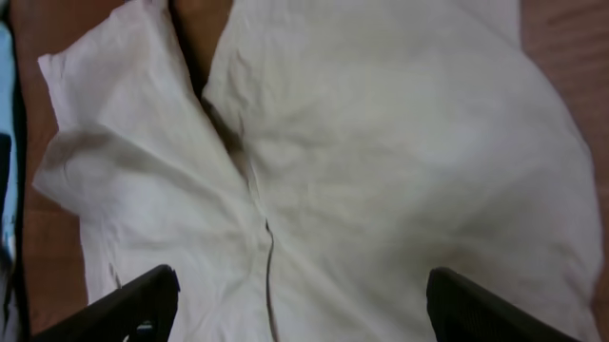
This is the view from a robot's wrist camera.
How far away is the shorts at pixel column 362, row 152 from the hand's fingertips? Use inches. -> 7
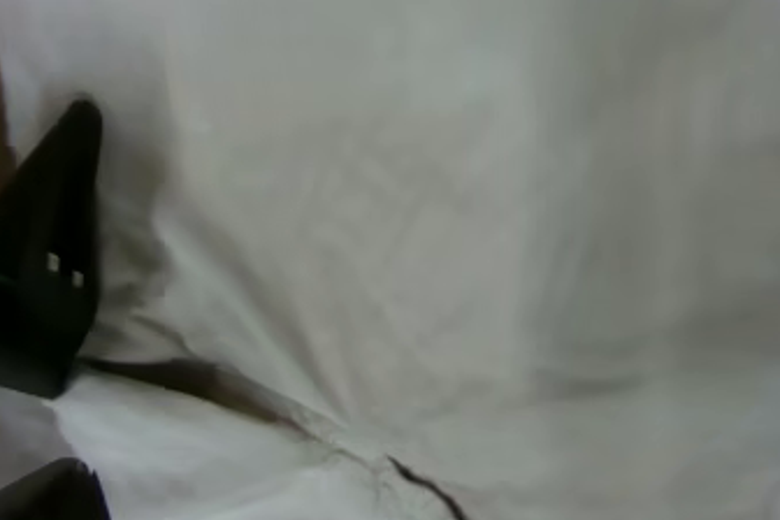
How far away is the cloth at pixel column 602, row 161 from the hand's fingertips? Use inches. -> 6
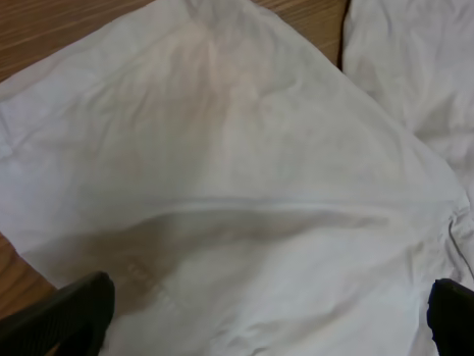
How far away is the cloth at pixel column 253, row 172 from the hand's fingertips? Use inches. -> 8
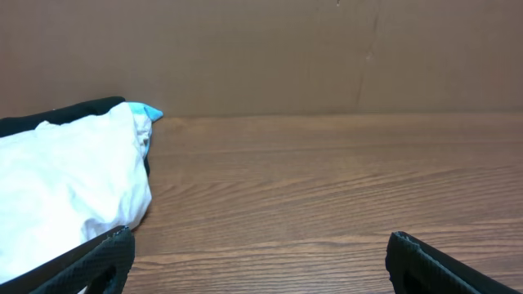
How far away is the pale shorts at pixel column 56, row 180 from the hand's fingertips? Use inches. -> 11
